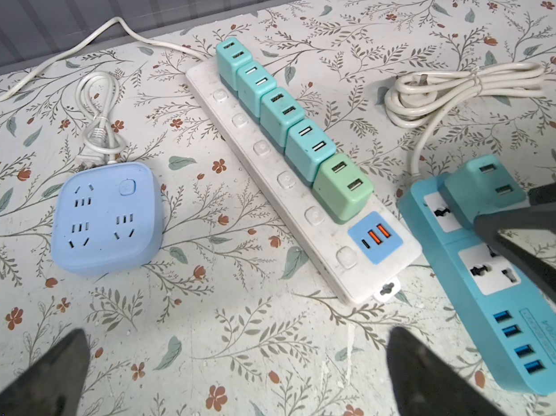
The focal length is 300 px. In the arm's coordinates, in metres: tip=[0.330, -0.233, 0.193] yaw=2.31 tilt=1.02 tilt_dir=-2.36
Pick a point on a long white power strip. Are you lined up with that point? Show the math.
Long white power strip: at (359, 278)
Going straight down, the gripper lands at: (250, 363)
Error right in the image ≈ 0.090 m
Error up in the image ≈ 0.053 m
Image right, in the arm's axes = (cos(yaw), sin(yaw)) = (cos(2.31), sin(2.31)) = (-0.674, 0.739)
Image up, in the arm's axes = (-sin(yaw), cos(yaw)) = (-0.739, -0.674)
Move = error right × image right + error up × image up = 0.090 × (-0.674, 0.739) + 0.053 × (-0.739, -0.674) = (-0.100, 0.031) m
New position = tip + move = (0.330, -0.233) + (-0.100, 0.031) = (0.230, -0.202) m
Distance to move = √((-0.100)² + 0.031²) = 0.105 m
Lined up (within 0.02 m)? 0.105 ≥ 0.02, so no
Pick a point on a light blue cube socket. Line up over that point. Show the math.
Light blue cube socket: at (312, 147)
Going straight down, the gripper lands at: (250, 363)
Error right in the image ≈ 0.059 m
Error up in the image ≈ 0.144 m
Image right, in the arm's axes = (cos(yaw), sin(yaw)) = (cos(2.31), sin(2.31)) = (-0.674, 0.739)
Image up, in the arm's axes = (-sin(yaw), cos(yaw)) = (-0.739, -0.674)
Move = error right × image right + error up × image up = 0.059 × (-0.674, 0.739) + 0.144 × (-0.739, -0.674) = (-0.146, -0.053) m
New position = tip + move = (0.330, -0.233) + (-0.146, -0.053) = (0.184, -0.286) m
Distance to move = √((-0.146)² + (-0.053)²) = 0.155 m
Lined up before the move (within 0.02 m)? 0.155 ≥ 0.02, so no
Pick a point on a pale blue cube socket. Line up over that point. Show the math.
Pale blue cube socket: at (255, 82)
Going straight down, the gripper lands at: (250, 363)
Error right in the image ≈ 0.015 m
Error up in the image ≈ 0.217 m
Image right, in the arm's axes = (cos(yaw), sin(yaw)) = (cos(2.31), sin(2.31)) = (-0.674, 0.739)
Image up, in the arm's axes = (-sin(yaw), cos(yaw)) = (-0.739, -0.674)
Move = error right × image right + error up × image up = 0.015 × (-0.674, 0.739) + 0.217 × (-0.739, -0.674) = (-0.170, -0.135) m
New position = tip + move = (0.330, -0.233) + (-0.170, -0.135) = (0.160, -0.368) m
Distance to move = √((-0.170)² + (-0.135)²) = 0.217 m
Lined up before the move (within 0.02 m)? 0.217 ≥ 0.02, so no
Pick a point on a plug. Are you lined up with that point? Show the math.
Plug: at (481, 190)
Going straight down, the gripper lands at: (250, 363)
Error right in the image ≈ 0.180 m
Error up in the image ≈ 0.101 m
Image right, in the arm's axes = (cos(yaw), sin(yaw)) = (cos(2.31), sin(2.31)) = (-0.674, 0.739)
Image up, in the arm's axes = (-sin(yaw), cos(yaw)) = (-0.739, -0.674)
Move = error right × image right + error up × image up = 0.180 × (-0.674, 0.739) + 0.101 × (-0.739, -0.674) = (-0.196, 0.065) m
New position = tip + move = (0.330, -0.233) + (-0.196, 0.065) = (0.134, -0.168) m
Distance to move = √((-0.196)² + 0.065²) = 0.206 m
Lined up (within 0.02 m)? 0.206 ≥ 0.02, so no
